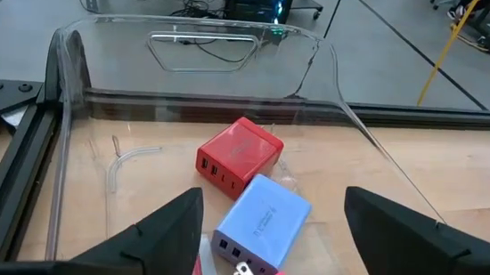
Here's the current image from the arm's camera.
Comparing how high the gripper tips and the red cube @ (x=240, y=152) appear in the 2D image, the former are lower.
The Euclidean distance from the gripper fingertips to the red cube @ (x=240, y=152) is 119 mm.
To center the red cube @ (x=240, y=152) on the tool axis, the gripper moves 16 mm to the left and 26 mm down.
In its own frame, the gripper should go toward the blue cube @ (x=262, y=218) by 0 mm to the left and 52 mm down.
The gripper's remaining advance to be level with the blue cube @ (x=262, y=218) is 63 mm.
